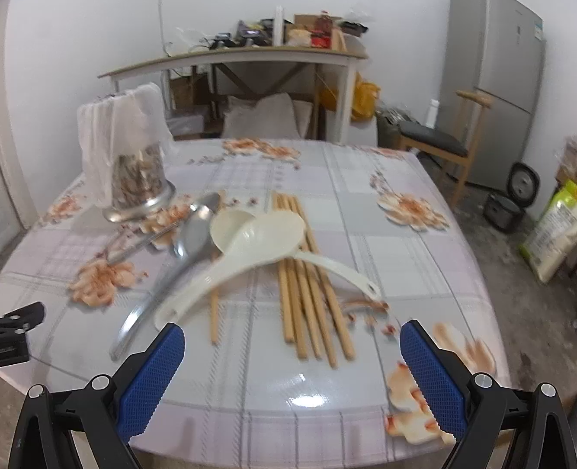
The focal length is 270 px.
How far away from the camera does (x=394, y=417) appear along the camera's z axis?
13.4 centimetres

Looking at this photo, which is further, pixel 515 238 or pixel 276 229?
pixel 515 238

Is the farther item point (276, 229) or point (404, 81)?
point (404, 81)

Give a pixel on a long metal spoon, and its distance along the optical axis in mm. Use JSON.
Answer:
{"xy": [171, 271], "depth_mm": 238}

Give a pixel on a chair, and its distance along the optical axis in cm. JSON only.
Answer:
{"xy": [443, 137], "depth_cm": 106.7}

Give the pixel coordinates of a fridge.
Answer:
(499, 55)

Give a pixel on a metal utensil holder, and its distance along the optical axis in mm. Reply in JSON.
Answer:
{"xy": [138, 194], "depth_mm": 308}

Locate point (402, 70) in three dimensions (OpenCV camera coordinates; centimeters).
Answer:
(91.1, -136.1, 173.5)

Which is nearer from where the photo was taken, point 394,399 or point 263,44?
point 394,399

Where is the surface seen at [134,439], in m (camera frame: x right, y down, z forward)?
(-0.102, 0.129, 0.111)

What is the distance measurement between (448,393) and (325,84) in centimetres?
192.2

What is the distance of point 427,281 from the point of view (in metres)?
0.24

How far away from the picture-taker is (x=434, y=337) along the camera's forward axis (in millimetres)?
185

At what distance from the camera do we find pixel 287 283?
0.23m

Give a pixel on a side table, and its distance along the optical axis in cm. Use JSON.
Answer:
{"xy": [235, 56], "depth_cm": 84.3}

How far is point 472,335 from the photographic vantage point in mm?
183

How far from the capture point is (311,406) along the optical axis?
0.14 m

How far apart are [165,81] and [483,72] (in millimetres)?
2079

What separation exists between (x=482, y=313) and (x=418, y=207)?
19.3 centimetres

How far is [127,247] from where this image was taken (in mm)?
266

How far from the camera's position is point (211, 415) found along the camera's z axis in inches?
5.29

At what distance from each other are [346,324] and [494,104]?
1981mm
